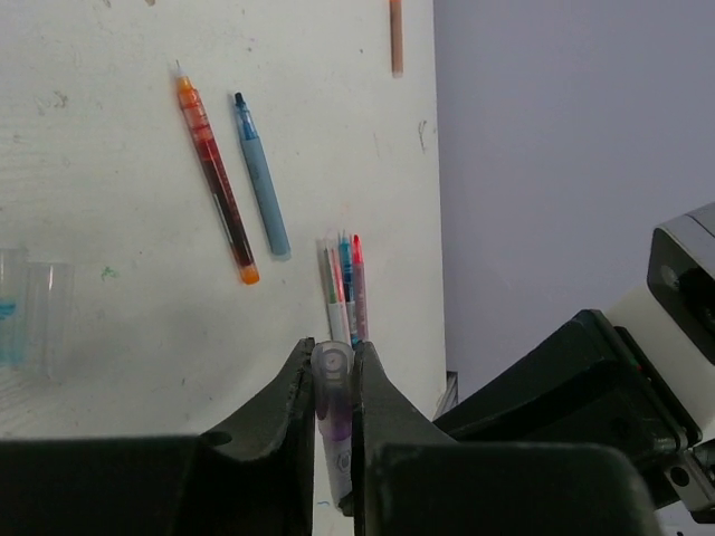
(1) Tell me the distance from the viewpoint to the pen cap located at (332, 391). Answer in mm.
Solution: Close to 128 millimetres.
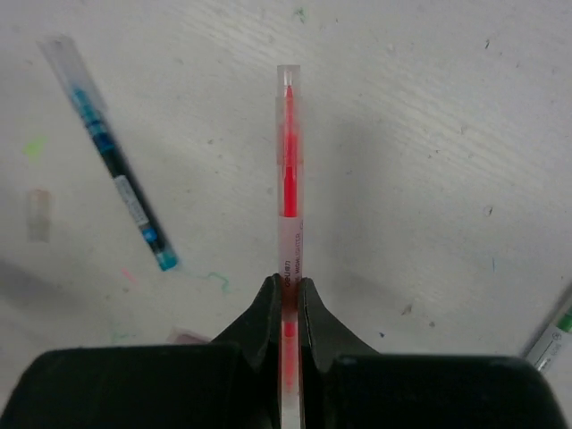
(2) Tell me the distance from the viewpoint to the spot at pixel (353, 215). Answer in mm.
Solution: Close to 182 millimetres.
